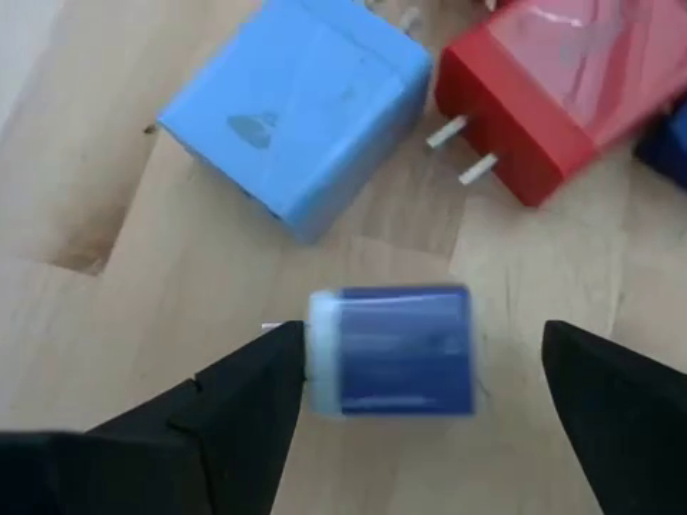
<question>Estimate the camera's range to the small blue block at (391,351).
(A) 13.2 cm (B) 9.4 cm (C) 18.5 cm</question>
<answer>B</answer>
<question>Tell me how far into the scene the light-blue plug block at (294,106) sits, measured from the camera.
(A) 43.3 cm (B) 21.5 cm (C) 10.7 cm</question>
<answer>C</answer>
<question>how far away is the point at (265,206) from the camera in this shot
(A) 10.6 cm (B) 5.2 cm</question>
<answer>A</answer>
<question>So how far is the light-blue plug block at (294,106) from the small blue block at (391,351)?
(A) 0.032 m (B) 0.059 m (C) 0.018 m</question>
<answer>B</answer>
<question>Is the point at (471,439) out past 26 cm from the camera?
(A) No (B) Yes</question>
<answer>A</answer>
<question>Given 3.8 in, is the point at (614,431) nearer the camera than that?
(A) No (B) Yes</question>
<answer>B</answer>
